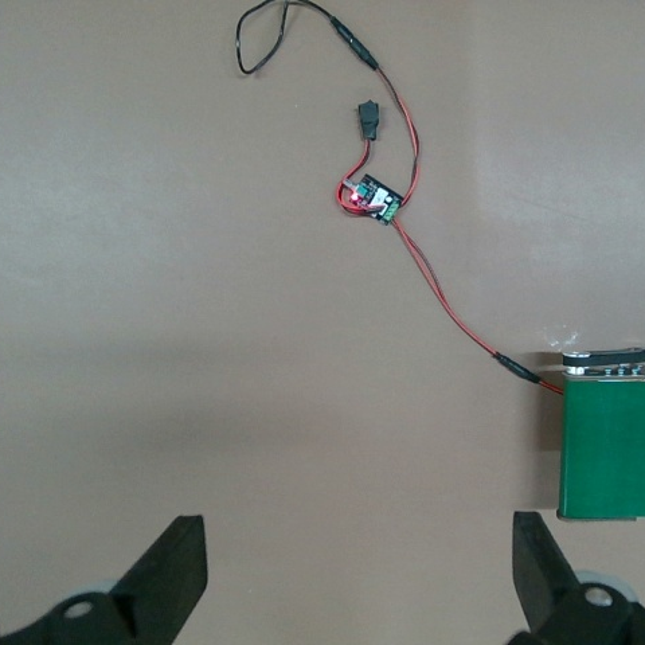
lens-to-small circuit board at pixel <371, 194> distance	0.56 m
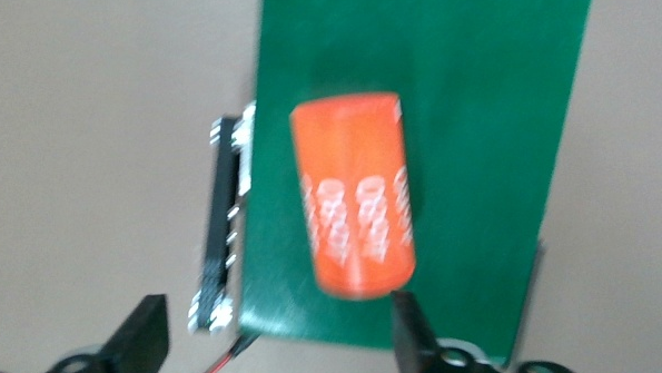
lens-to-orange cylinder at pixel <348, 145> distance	0.17 m
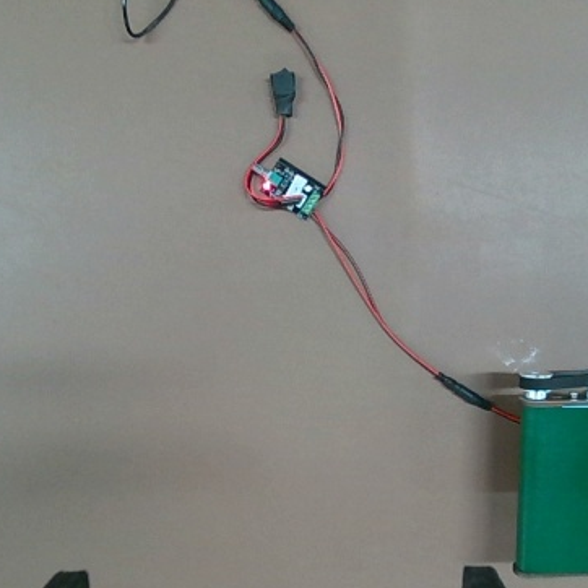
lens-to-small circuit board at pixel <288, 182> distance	0.56 m
